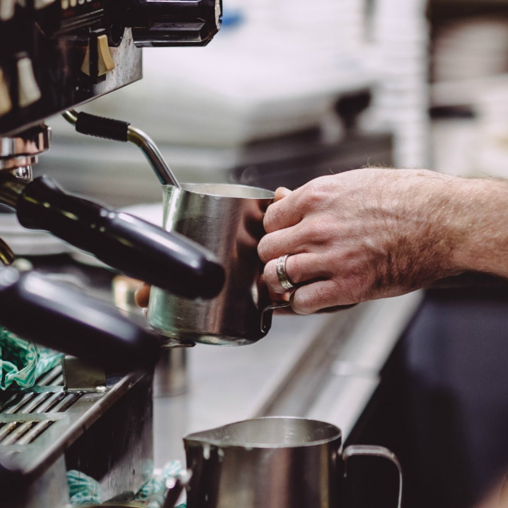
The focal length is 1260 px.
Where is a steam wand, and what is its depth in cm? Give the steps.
Position in the image: (123, 135)
Edge pixels: (69, 109), (179, 184)
Apparent size = √((179 - 69)² + (184 - 109)²) = 133 px
Real size ≈ 9.4 cm
Depth = focal length × real size / apparent size = 1260 × 9.4 / 133 = 89.1 cm
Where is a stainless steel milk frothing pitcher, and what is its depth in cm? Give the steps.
Position in the image: (234, 252)
Edge pixels: (216, 343), (220, 184)
Apparent size = √((220 - 216)² + (343 - 184)²) = 159 px
Real size ≈ 11.3 cm
Depth = focal length × real size / apparent size = 1260 × 11.3 / 159 = 89.5 cm
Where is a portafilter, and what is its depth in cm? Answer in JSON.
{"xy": [66, 222], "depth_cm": 73.9}
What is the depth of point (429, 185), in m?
0.942
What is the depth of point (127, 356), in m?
0.677
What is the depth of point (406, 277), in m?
0.946
